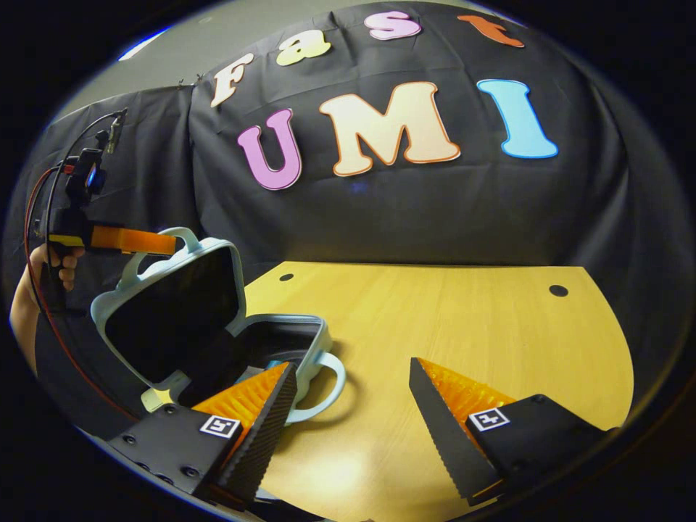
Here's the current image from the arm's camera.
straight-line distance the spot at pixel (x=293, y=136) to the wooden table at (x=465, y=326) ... 81.2 centimetres
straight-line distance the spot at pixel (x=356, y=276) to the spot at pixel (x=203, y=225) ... 90.8 centimetres
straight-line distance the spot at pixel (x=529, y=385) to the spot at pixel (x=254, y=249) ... 107.3 centimetres
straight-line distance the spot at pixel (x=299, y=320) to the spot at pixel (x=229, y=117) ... 101.1 centimetres
